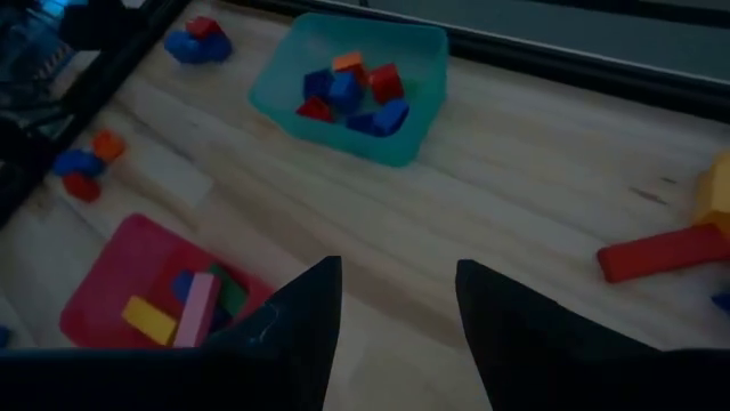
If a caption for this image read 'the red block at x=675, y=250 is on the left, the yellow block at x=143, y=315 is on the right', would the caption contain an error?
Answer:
Yes
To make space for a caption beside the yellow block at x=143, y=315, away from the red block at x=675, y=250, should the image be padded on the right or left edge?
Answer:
Left
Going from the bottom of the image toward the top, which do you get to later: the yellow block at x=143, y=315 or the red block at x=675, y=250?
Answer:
The red block
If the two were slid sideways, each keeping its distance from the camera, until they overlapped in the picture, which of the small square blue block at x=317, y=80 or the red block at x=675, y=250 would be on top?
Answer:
The red block
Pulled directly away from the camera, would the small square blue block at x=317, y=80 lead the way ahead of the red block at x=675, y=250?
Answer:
Yes
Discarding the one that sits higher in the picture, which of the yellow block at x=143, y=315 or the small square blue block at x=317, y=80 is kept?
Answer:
The yellow block
